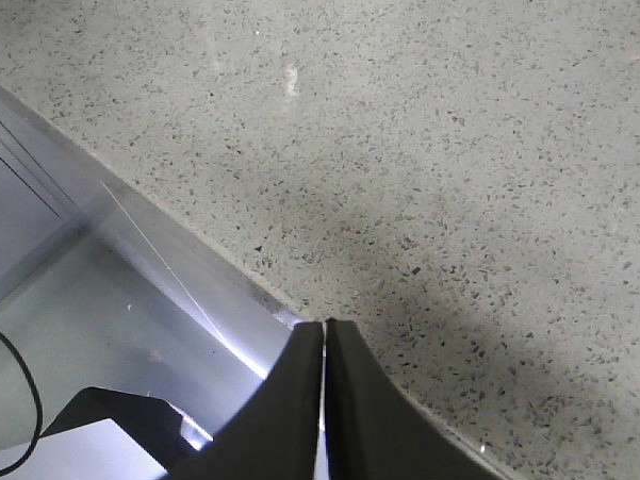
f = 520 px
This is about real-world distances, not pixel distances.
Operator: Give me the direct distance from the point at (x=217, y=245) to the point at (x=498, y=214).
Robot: Approximately 4.7 inches.
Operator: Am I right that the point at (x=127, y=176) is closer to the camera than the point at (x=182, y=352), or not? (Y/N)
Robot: Y.
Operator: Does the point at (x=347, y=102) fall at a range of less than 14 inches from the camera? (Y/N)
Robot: Y.
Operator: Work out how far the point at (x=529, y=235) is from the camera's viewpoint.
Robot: Estimated at 8.6 inches.
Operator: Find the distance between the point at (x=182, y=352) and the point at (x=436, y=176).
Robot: Around 35.0 inches.
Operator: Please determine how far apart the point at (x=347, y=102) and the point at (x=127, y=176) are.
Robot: About 4.3 inches, straight-line.
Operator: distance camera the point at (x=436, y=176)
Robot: Roughly 9.2 inches.
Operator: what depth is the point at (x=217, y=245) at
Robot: Close to 8.8 inches.
